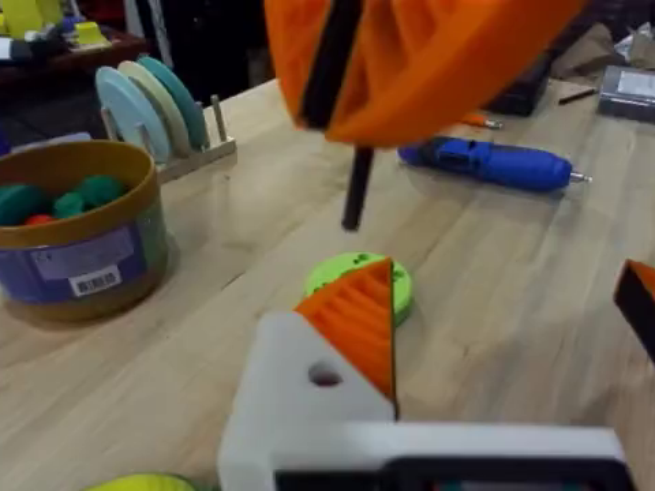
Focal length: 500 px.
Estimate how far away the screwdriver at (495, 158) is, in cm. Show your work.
Real size ≈ 4.3 cm
Edge pixels: (491, 181), (499, 145)
Apparent size = sqrt((499 - 491)^2 + (181 - 145)^2) = 37 px
Distance from the camera = focal length * real size / apparent size = 500 * 4.3 / 37 = 58.1 cm
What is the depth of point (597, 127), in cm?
74.9
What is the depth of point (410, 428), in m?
0.109
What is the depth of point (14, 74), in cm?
125.6
